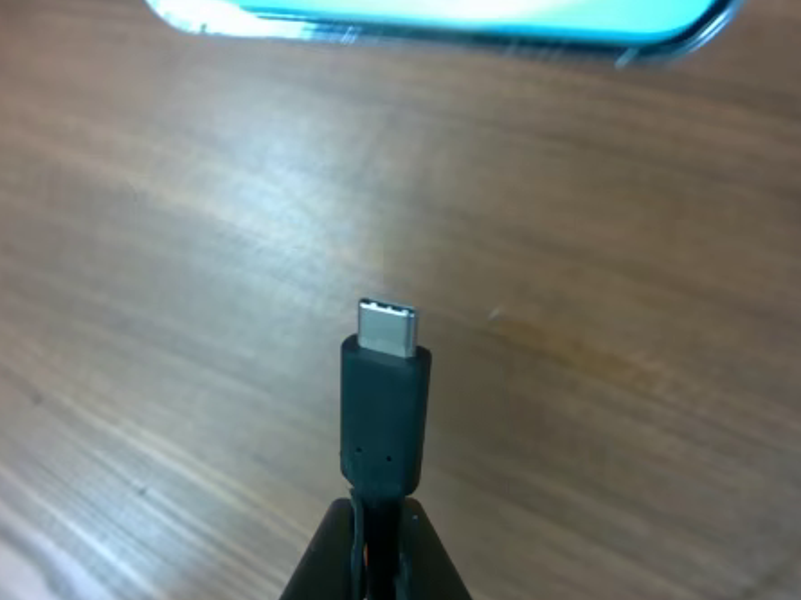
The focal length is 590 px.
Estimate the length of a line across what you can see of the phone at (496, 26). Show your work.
Real size ≈ 34.6 cm
Endpoints: (173, 26), (722, 26)
Apparent size = 722 − 173 = 549 px
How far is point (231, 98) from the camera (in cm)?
38.6
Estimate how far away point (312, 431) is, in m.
0.33
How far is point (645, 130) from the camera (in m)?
0.31
